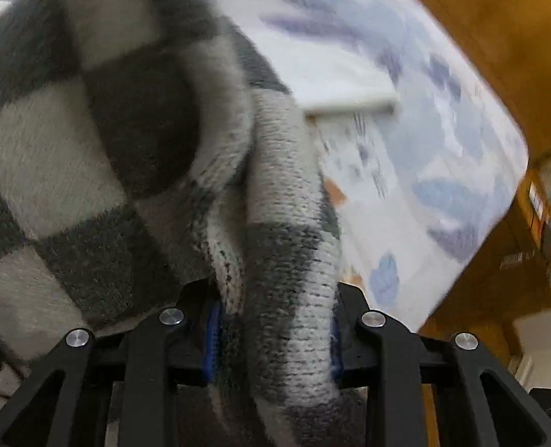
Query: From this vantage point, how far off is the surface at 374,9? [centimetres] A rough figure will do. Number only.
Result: 64
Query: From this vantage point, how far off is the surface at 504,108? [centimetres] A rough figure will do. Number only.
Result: 75
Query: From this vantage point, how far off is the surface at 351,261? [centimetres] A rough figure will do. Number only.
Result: 36
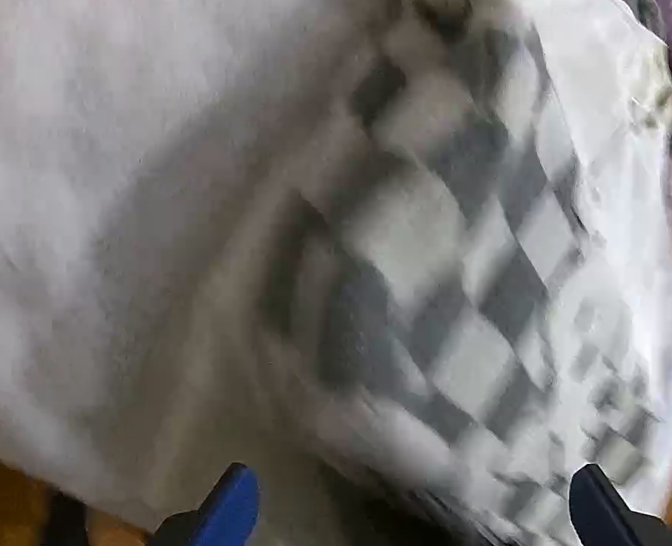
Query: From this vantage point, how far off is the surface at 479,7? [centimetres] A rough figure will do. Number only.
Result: 21
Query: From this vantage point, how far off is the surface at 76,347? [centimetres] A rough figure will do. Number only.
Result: 17
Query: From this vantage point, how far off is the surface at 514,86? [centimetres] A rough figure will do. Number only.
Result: 19
